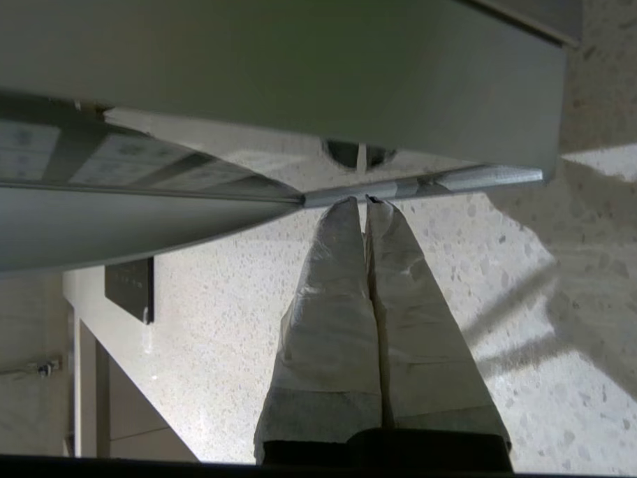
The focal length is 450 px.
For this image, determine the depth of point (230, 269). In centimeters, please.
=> Estimated at 31.6 centimeters.
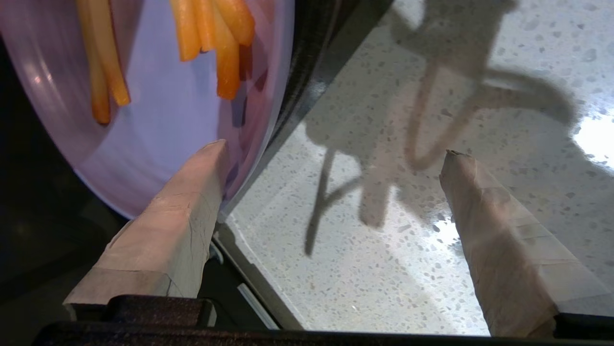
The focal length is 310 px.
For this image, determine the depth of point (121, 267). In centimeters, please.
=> Estimated at 7.1 centimeters.
